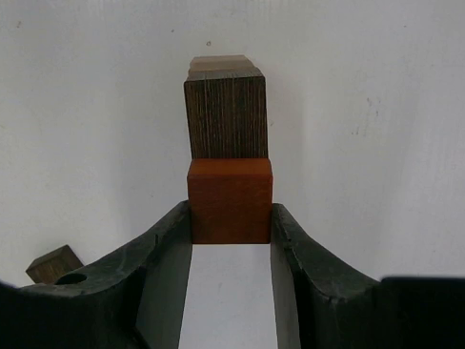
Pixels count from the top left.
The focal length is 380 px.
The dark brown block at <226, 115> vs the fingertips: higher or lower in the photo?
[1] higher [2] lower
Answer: 1
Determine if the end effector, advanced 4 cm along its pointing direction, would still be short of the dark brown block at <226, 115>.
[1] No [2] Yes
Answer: 1
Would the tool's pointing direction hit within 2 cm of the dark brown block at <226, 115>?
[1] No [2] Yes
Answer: 1
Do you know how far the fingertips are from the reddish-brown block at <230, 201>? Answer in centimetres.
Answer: 1.7 cm
